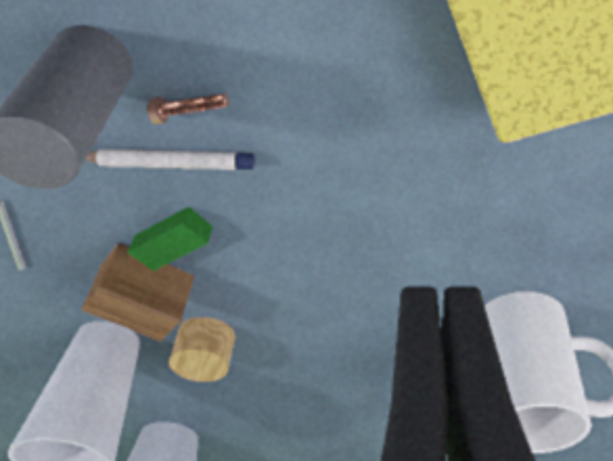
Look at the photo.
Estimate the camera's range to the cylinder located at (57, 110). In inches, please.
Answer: 11.9 inches from the camera.
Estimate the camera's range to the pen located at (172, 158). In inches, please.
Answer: 15.6 inches from the camera.
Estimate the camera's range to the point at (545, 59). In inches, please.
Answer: 11.4 inches from the camera.
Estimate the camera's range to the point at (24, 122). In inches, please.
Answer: 11.5 inches from the camera.
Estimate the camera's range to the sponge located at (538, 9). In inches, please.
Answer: 10.7 inches from the camera.
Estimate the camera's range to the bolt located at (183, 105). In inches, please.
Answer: 14.4 inches from the camera.
